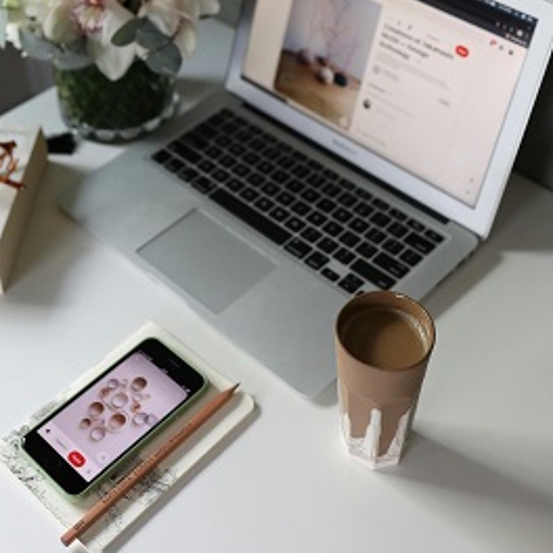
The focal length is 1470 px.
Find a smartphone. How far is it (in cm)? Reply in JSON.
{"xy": [112, 417], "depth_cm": 111.1}
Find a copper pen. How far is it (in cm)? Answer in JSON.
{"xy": [147, 466], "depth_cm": 108.2}
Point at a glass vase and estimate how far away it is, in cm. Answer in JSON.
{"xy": [114, 101], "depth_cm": 132.8}
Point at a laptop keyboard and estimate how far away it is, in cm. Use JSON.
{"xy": [300, 204], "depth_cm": 127.2}
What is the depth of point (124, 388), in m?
1.130
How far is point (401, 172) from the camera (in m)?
1.268
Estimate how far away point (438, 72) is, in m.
1.228
